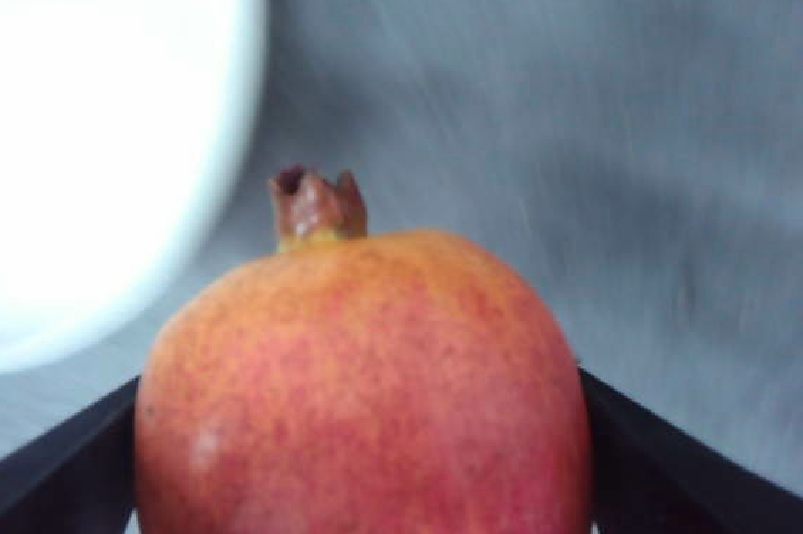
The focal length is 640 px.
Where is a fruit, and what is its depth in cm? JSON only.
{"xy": [363, 413], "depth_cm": 7.8}
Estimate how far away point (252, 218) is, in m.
0.19
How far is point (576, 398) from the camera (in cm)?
9.7
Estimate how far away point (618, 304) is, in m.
0.18
